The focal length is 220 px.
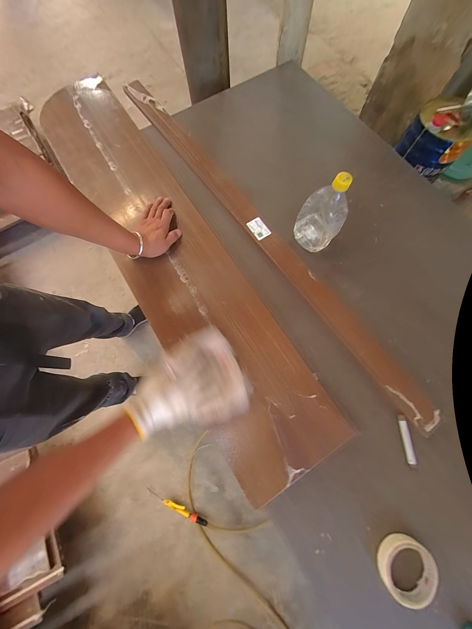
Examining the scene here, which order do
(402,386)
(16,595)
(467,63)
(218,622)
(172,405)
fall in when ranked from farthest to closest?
(467,63), (218,622), (16,595), (402,386), (172,405)

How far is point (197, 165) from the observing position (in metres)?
0.621

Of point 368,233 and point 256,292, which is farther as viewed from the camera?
point 368,233

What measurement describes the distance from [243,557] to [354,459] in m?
0.863

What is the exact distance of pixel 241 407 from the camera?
44.9cm

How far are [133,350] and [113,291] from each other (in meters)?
0.355

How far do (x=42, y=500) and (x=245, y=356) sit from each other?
1.207 feet

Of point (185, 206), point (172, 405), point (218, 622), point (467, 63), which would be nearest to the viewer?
point (172, 405)

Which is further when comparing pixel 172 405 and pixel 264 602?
pixel 264 602

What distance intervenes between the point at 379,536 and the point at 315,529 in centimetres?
11.6

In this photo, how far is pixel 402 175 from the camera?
64.3cm

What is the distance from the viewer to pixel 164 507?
0.943 meters

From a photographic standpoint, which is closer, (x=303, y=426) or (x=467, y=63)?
(x=303, y=426)

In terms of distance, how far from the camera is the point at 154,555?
89.7 centimetres

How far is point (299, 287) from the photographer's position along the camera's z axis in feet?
1.741

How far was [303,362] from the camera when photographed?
19.35 inches

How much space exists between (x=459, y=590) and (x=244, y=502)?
2.437 ft

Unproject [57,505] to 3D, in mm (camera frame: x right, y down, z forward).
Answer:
(-225, 243, 278)

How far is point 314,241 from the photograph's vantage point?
1.799ft

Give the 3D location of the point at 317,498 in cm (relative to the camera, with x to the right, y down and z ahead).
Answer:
(16.0, 36.3, 43.2)

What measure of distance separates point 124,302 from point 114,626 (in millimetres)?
1304

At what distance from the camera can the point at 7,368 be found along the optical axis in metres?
0.452

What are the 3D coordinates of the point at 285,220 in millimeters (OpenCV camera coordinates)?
(226, -429, 1005)
